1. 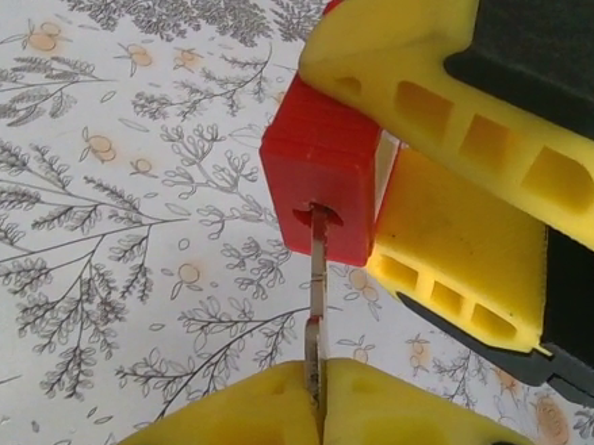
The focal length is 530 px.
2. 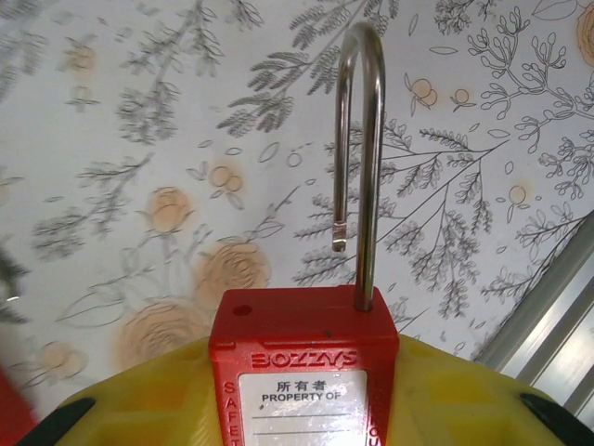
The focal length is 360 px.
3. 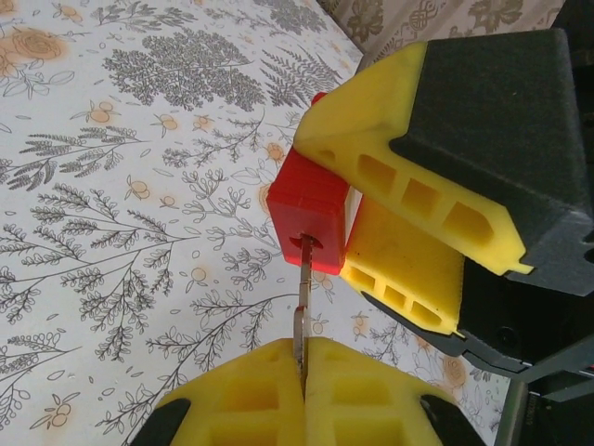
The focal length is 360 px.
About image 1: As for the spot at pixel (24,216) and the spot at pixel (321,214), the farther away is the spot at pixel (24,216).
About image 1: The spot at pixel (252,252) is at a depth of twenty-five centimetres.
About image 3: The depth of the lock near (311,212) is nine centimetres.
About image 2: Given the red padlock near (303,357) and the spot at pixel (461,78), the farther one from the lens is the spot at pixel (461,78).
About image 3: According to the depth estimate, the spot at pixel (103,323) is eighteen centimetres from the camera.
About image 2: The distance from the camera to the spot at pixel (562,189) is eighteen centimetres.
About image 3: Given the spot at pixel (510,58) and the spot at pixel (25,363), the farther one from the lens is the spot at pixel (25,363).
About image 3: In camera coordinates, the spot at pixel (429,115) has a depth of seven centimetres.
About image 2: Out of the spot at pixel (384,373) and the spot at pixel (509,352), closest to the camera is the spot at pixel (384,373).
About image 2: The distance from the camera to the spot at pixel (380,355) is seven centimetres.
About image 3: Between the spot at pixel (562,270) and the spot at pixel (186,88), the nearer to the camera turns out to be the spot at pixel (562,270).
